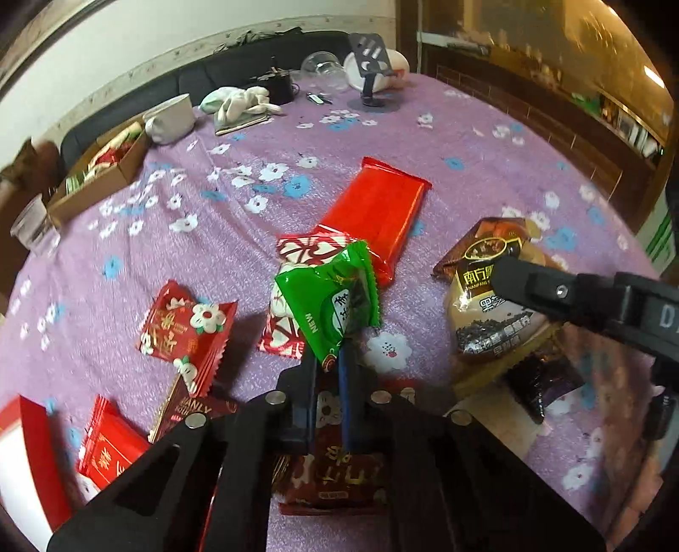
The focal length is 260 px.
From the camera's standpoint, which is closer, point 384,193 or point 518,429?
point 518,429

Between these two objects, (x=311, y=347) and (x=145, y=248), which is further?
(x=145, y=248)

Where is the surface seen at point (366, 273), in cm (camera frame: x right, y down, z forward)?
(2.0, -0.2, 13.1)

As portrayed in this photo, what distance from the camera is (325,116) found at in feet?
1.026

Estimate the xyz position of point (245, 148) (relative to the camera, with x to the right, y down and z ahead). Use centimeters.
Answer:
(-9.0, -14.6, 26.0)

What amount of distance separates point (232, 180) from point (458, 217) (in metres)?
0.201

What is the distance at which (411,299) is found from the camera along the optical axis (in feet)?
0.480

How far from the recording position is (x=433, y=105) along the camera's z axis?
328mm

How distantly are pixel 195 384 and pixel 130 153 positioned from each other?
356 mm

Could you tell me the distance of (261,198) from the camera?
0.205 m

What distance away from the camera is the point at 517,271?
0.093 m

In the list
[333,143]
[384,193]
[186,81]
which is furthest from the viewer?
[186,81]

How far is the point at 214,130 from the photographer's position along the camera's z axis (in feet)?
1.066

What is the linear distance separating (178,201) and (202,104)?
298 mm

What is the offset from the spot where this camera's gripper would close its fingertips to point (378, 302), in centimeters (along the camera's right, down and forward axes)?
(3.0, -2.1, 1.6)

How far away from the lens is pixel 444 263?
0.137 metres

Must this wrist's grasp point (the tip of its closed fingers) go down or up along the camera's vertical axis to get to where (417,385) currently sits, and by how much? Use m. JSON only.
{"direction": "down", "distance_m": 0.019}

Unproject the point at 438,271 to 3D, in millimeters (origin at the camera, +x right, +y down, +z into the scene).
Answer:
(67, -4, 148)

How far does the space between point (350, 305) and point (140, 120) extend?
0.625 meters

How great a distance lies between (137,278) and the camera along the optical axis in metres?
0.169

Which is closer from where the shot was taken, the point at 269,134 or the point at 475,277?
the point at 475,277

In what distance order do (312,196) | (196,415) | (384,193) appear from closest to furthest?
(196,415) → (384,193) → (312,196)

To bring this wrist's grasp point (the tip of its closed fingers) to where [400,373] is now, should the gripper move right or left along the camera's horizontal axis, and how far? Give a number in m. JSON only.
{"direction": "right", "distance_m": 0.038}

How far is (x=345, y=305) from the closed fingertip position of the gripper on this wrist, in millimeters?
29

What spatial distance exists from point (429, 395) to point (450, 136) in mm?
299

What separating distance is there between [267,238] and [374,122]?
232mm

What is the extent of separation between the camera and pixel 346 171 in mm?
224
